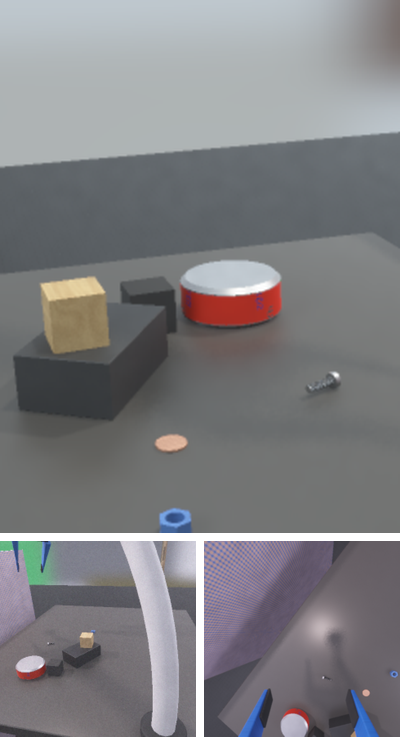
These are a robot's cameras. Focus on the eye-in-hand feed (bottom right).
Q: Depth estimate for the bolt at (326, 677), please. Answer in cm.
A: 38 centimetres
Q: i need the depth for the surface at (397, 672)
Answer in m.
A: 0.35 metres
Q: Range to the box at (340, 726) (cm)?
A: 35 centimetres
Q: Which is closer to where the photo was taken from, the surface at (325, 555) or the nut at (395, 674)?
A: the nut at (395, 674)
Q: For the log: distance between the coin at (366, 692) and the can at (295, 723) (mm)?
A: 229 millimetres
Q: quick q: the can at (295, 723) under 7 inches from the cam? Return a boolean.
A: false
